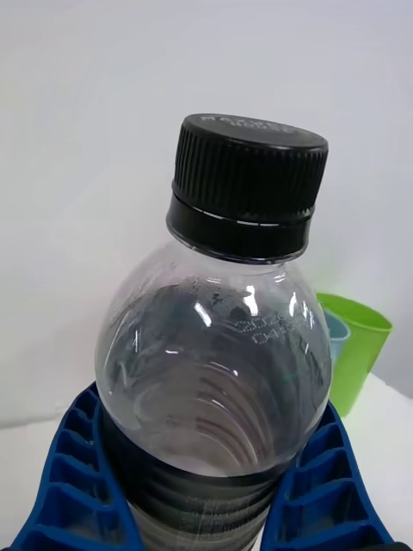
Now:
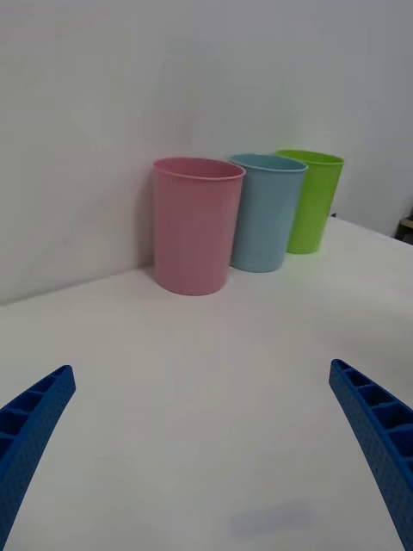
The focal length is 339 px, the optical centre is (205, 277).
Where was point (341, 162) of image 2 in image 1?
[388, 328]
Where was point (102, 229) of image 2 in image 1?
[74, 364]
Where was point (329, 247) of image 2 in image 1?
[356, 422]
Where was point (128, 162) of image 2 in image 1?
[127, 291]
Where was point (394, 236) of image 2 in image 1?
out of view
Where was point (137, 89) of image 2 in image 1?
[157, 213]
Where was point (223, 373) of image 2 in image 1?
out of view
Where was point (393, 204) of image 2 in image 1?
out of view
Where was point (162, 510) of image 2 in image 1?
out of view
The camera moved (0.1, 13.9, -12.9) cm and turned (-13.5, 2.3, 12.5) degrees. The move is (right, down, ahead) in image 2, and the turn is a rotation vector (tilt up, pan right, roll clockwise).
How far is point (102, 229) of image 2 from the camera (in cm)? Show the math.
Same point in image 1: (74, 364)
Lens distortion: small
With the camera's turn undone = (74, 364) rotated by (13.5, -2.3, -12.5) degrees = (77, 310)
Shift in y = 310 − 229 = 81 px
Pixels from centre = 310 − 277 = 33 px
Depth = (focal length × move down − pixels from centre × move ahead) ÷ shift = (339 × 13.9 − 33 × (-12.9)) ÷ 81 = (4712.1 − (-425.7)) ÷ 81 = 5137.8 ÷ 81 = 63.4 cm
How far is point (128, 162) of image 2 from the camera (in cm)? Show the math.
Same point in image 1: (127, 291)
Lens distortion: small
With the camera's turn undone = (127, 291) rotated by (13.5, -2.3, -12.5) degrees = (108, 229)
Shift in y = 229 − 162 = 67 px
Pixels from centre = 229 − 277 = -48 px
Depth = (focal length × move down − pixels from centre × move ahead) ÷ shift = (339 × 13.9 − (-48) × (-12.9)) ÷ 67 = (4712.1 − 619.2) ÷ 67 = 4092.9 ÷ 67 = 61.1 cm
